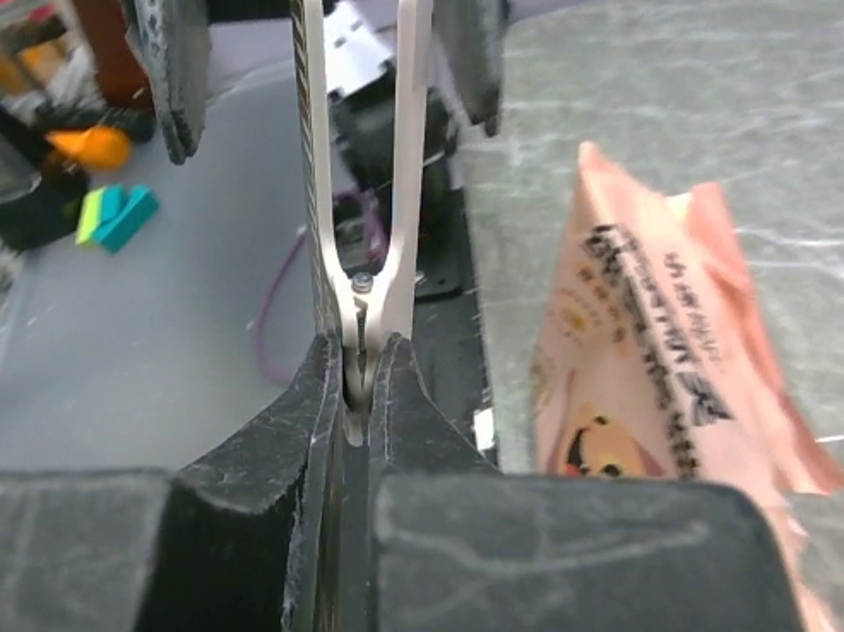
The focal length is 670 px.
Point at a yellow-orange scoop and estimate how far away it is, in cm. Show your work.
Location: (96, 148)
Edges: (55, 148), (130, 148)
Size in the image = 130 - 55 = 75 px
Physical size ≈ 8.7 cm
Distance = focal length · physical size / size in the image = 670 · 8.7 / 75 = 77.7 cm
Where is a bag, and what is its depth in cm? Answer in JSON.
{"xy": [656, 374], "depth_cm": 29.4}
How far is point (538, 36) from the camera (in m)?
0.716
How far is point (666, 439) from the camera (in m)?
0.291
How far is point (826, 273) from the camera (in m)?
0.470
